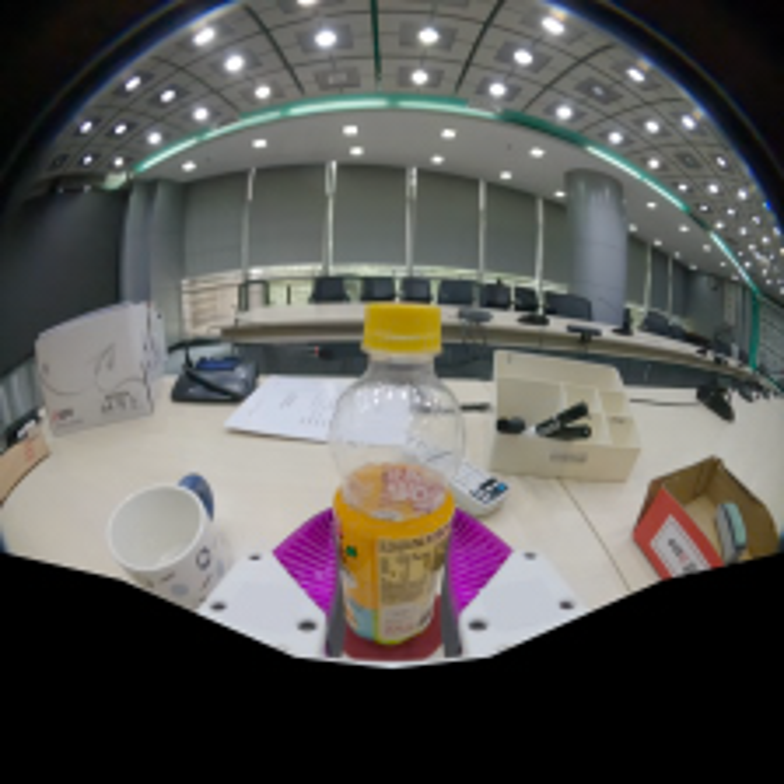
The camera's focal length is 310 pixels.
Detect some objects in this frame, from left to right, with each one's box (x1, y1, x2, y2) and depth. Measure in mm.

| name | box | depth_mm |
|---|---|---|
| white paper | [224, 374, 354, 441] | 503 |
| black office chair | [308, 276, 350, 304] | 4234 |
| black office chair | [360, 276, 396, 301] | 4465 |
| black office chair | [399, 276, 430, 304] | 4710 |
| black office chair | [438, 280, 472, 304] | 4697 |
| white remote control | [452, 462, 508, 518] | 295 |
| black office chair | [480, 280, 511, 312] | 4974 |
| beige organizer box | [490, 350, 640, 480] | 409 |
| black office chair | [514, 287, 539, 312] | 5238 |
| black marker | [536, 402, 588, 438] | 315 |
| black office chair | [546, 290, 592, 322] | 2899 |

